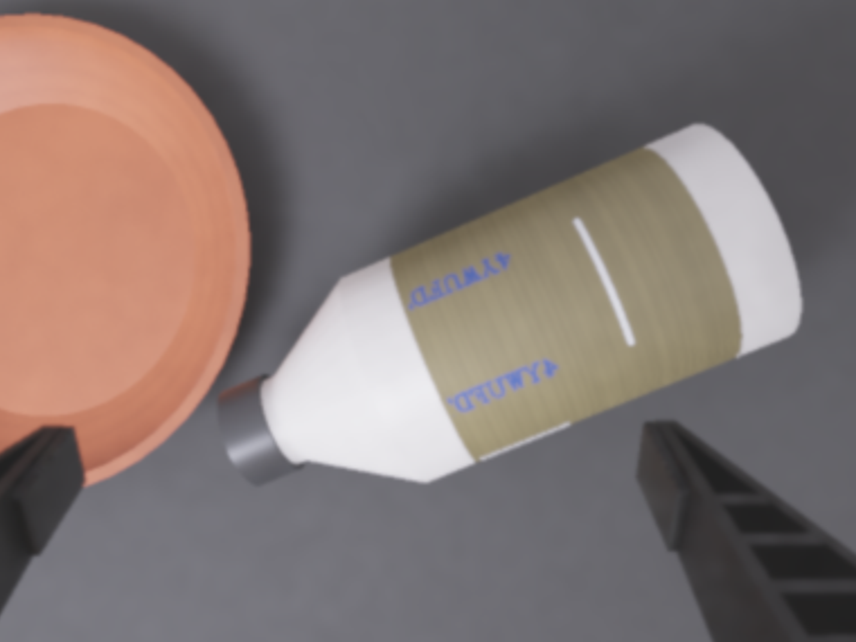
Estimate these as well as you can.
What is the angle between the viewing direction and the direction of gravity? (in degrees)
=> 6
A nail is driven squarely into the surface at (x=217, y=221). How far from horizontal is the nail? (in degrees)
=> 54
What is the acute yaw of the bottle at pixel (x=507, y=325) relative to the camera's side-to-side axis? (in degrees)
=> 23
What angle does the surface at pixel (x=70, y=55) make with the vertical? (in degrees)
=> 50
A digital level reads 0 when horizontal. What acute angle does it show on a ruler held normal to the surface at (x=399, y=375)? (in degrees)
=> 89
